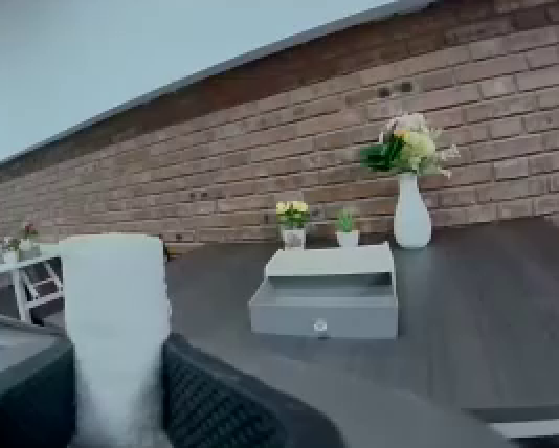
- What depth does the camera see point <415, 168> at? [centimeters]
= 88.3
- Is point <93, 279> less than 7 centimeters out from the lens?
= Nope
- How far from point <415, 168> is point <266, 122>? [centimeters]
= 52.5
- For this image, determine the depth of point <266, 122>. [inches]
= 45.2
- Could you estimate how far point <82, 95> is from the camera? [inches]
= 47.0
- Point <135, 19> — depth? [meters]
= 1.045
